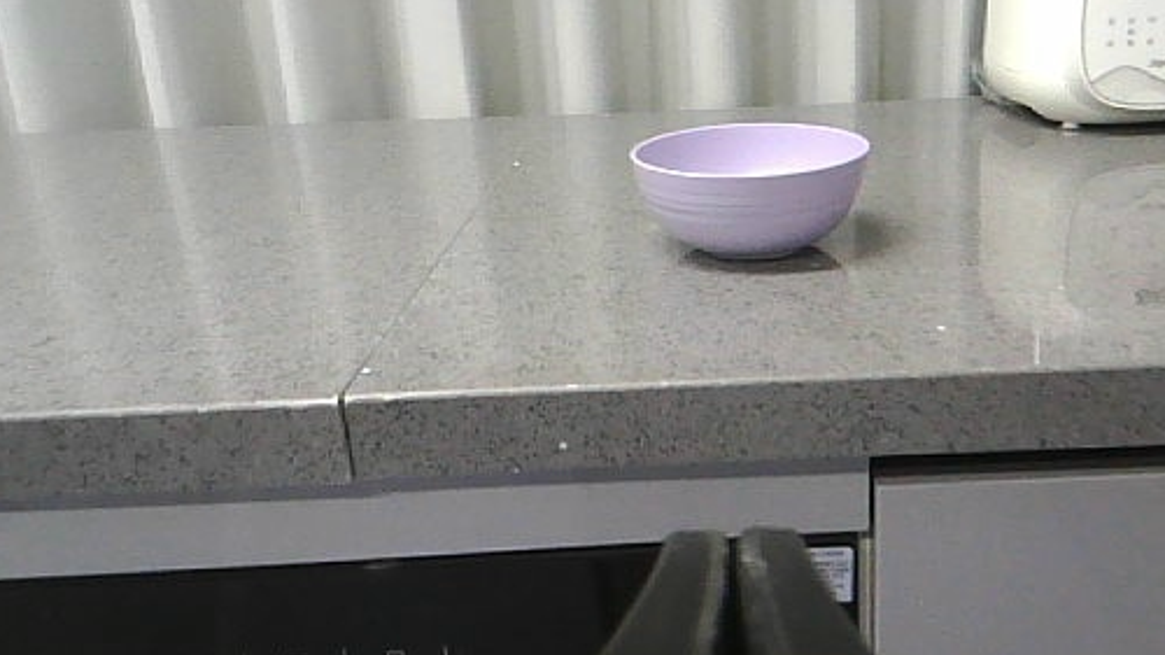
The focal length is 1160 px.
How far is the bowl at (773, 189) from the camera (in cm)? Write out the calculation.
Physical span ≈ 11.5 cm
Endpoints: (641, 189), (856, 189)
Apparent span = 856 − 641 = 215 px
Depth = focal length × physical span / apparent span = 1160 × 11.5 / 215 = 62.0 cm
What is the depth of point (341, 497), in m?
0.52
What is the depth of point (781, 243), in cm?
61.7
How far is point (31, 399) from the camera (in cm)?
50.0
